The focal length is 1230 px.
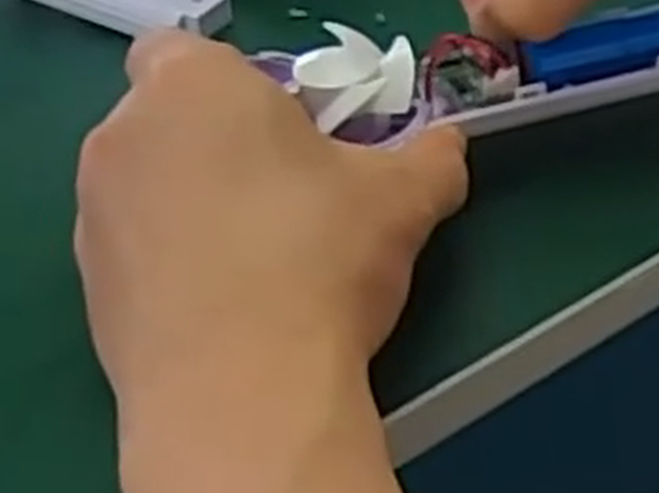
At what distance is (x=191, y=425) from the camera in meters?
0.254

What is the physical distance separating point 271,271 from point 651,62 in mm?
178

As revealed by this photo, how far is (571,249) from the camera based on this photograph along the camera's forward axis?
368 mm

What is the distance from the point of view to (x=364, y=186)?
0.306 meters

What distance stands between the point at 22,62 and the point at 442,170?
248 mm

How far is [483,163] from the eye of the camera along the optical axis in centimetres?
39.6

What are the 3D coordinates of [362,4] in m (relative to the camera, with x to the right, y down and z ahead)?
(0.015, -0.106, 0.539)

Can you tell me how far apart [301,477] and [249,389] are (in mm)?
24

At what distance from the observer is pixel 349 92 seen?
1.202 ft

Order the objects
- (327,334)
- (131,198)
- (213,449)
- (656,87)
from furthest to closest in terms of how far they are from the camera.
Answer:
(656,87)
(131,198)
(327,334)
(213,449)

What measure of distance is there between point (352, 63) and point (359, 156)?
0.232ft

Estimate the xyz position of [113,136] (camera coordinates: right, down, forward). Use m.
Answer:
(-0.056, -0.028, 0.318)

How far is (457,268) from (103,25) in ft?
0.739

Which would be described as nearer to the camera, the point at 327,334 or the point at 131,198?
the point at 327,334

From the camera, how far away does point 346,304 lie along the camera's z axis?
0.926ft

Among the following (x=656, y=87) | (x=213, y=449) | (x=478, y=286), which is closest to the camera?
(x=213, y=449)

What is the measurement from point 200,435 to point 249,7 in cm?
31.3

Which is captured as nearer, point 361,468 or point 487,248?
point 361,468

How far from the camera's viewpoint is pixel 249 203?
0.284 m

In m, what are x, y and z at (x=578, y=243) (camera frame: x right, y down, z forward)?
(0.075, -0.001, 0.371)

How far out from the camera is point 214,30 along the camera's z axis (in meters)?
0.507

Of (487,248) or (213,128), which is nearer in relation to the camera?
(213,128)

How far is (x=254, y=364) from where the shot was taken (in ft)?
0.848
